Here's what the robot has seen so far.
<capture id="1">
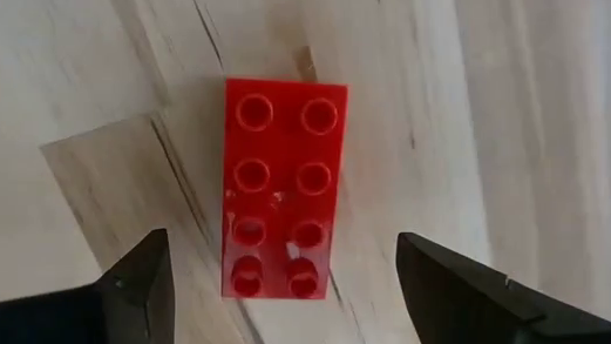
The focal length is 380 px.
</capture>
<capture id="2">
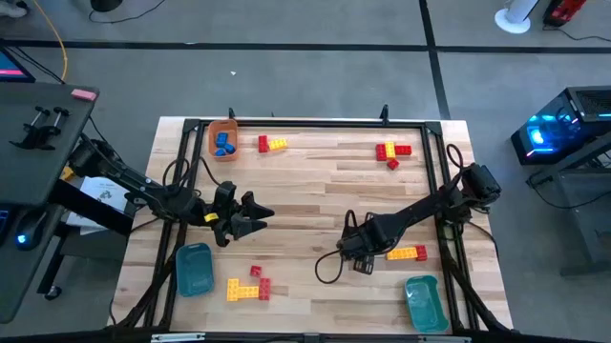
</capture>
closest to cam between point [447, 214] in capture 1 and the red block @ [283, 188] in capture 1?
red block @ [283, 188] in capture 1
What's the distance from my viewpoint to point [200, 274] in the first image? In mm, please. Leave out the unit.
130
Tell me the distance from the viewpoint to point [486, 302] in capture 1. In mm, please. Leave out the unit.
69
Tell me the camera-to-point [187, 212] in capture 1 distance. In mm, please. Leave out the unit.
124
